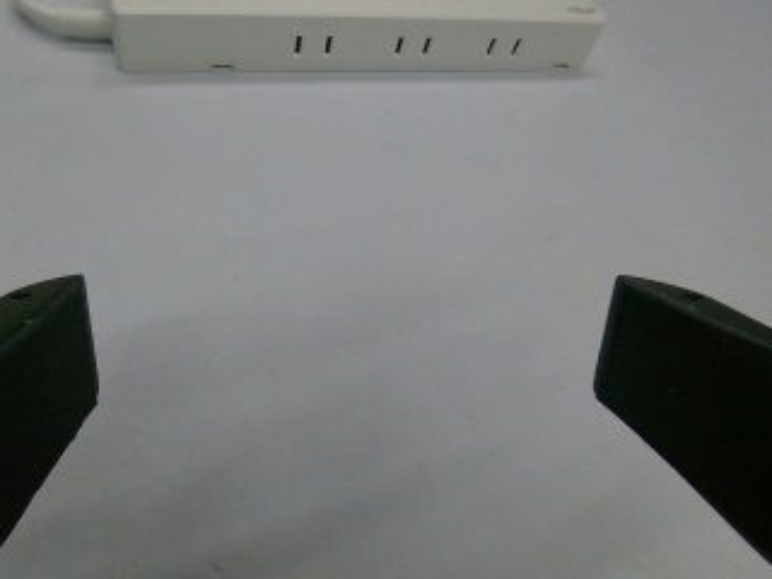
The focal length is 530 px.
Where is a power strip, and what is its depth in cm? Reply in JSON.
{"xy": [348, 34], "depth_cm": 21.3}
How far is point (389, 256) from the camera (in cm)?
16.9
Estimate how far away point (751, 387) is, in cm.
6.8
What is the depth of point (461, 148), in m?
0.21
